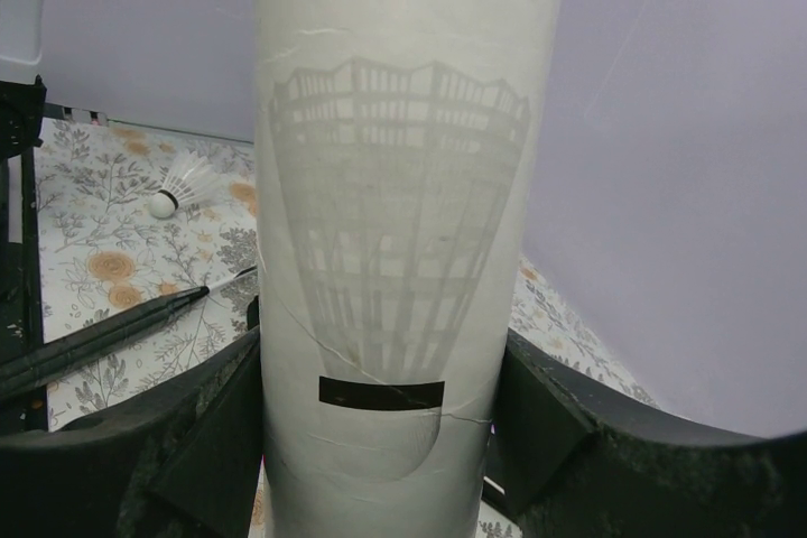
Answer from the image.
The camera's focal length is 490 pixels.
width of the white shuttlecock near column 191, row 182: 4.6 centimetres
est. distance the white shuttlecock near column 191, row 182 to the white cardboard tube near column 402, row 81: 51.0 centimetres
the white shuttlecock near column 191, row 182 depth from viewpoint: 53.7 centimetres
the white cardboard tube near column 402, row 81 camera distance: 8.0 centimetres
